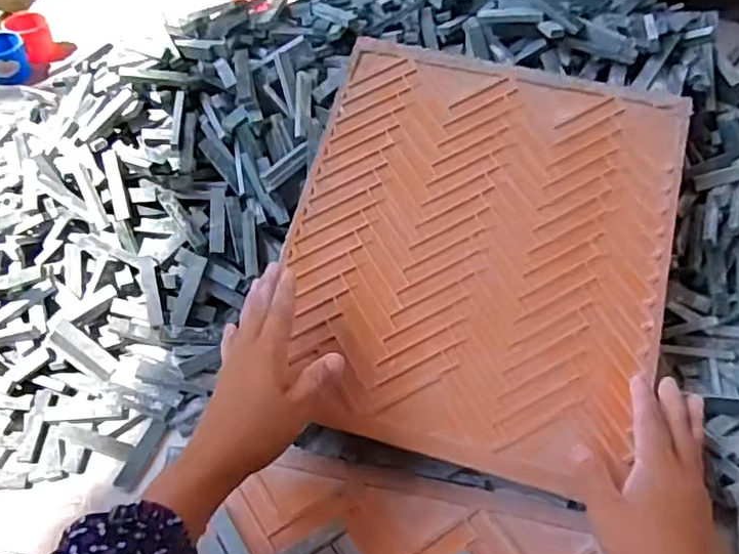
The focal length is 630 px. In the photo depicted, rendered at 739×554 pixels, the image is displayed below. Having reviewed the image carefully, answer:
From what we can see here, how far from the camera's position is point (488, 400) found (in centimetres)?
48.8

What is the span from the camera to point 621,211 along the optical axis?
0.55m

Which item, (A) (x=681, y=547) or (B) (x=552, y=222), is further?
(B) (x=552, y=222)

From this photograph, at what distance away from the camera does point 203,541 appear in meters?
0.45

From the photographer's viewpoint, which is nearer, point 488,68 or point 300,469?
point 300,469

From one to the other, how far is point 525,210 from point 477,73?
14.2 cm

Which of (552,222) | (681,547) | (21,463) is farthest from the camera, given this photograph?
(552,222)

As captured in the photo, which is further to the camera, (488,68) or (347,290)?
(488,68)

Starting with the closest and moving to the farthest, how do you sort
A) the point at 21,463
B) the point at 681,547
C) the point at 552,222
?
1. the point at 681,547
2. the point at 21,463
3. the point at 552,222

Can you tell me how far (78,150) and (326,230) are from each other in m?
0.25

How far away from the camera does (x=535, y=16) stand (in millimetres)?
590

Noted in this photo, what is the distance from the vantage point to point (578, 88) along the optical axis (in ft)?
1.94

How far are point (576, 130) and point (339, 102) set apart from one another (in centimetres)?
20.8

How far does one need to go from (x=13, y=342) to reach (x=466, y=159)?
0.43m

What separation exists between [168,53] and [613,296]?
44.4cm

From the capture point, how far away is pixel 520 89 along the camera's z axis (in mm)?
589

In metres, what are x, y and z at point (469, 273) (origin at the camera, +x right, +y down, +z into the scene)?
(0.080, -0.002, 0.527)

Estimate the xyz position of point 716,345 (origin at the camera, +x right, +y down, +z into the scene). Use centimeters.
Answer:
(29.2, 5.9, 57.0)

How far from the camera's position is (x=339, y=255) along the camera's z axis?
53.4 centimetres

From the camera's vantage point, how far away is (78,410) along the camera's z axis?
1.654 feet

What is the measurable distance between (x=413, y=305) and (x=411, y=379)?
0.202 ft

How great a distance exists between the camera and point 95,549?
298 mm

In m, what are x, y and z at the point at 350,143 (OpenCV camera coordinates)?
(-0.019, -0.119, 0.570)
